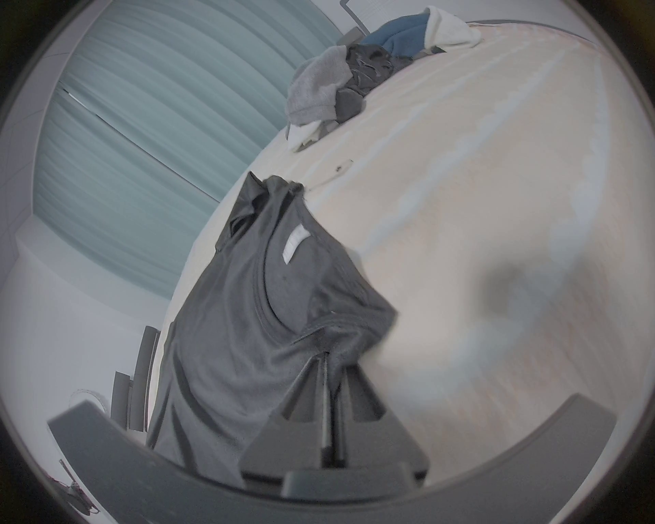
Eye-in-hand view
In terms of distance to the camera, which is greater: point (205,208) or point (415,256)?

point (205,208)

How far away does point (262,392) sit from the point where this was shot?

0.095 m

closer to camera: point (380,106) or point (296,319)?

point (296,319)

Tell me how far into the scene point (282,307) sits, measured from the camera.

0.116 m

